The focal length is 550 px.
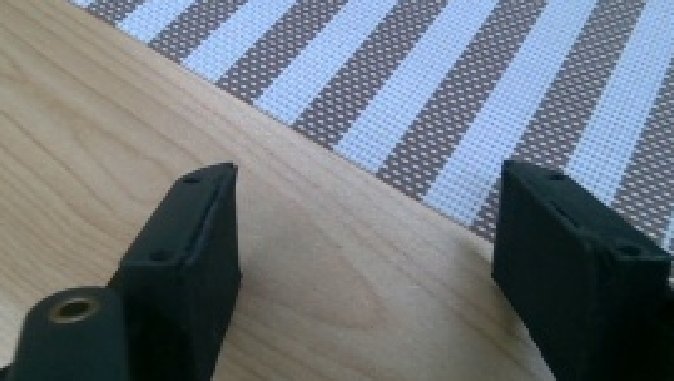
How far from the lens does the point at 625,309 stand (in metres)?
0.066

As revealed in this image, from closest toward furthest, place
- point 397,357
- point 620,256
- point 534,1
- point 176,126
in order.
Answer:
1. point 620,256
2. point 397,357
3. point 176,126
4. point 534,1

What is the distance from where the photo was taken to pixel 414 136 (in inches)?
4.89

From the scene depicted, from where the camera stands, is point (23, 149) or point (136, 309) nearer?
point (136, 309)

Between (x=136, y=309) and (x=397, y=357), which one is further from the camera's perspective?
(x=397, y=357)

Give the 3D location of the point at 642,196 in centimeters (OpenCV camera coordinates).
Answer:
(6.6, 0.1, 11.9)

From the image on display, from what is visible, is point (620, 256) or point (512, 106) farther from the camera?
point (512, 106)

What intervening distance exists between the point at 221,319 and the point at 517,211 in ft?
0.158

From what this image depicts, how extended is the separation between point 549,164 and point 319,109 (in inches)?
2.10

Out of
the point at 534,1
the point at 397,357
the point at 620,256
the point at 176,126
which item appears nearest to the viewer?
the point at 620,256

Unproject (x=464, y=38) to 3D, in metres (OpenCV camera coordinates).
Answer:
(0.033, -0.039, 0.139)

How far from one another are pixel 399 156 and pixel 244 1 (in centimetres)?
6.2

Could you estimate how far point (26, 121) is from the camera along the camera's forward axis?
12.2cm

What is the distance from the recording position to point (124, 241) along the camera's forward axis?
11.0cm

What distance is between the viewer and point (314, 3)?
14.4cm

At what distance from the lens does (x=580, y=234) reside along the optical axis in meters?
0.069

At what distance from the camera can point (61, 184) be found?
4.53 inches

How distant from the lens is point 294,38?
0.137 metres

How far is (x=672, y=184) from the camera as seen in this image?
0.396ft

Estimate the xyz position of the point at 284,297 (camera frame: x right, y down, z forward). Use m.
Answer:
(-0.010, 0.020, 0.106)

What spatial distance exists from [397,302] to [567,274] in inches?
1.59

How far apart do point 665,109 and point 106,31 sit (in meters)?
0.140

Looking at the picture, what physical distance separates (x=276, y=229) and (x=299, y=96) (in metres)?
0.034
